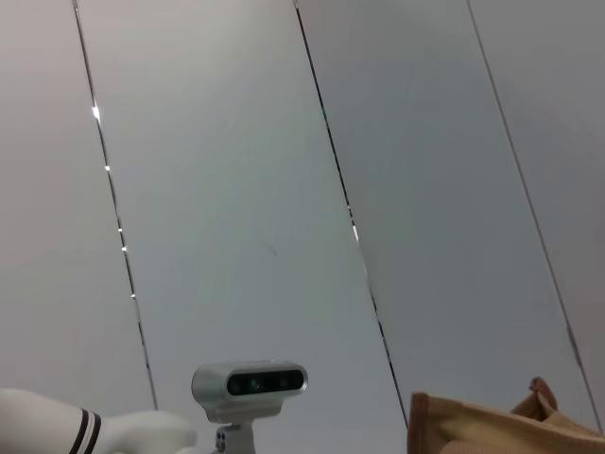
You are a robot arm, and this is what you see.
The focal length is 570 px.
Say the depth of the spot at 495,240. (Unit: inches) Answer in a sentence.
The estimated depth of the spot at 495,240 from the camera is 28.9 in.
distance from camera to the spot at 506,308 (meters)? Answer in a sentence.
In this image, the depth of the spot at 506,308 is roughly 0.736 m.
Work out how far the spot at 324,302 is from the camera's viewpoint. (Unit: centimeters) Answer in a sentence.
From the viewpoint of this photo, the spot at 324,302 is 99.2 cm away.
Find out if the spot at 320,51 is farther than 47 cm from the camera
Yes.
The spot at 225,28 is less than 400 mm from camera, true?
No.
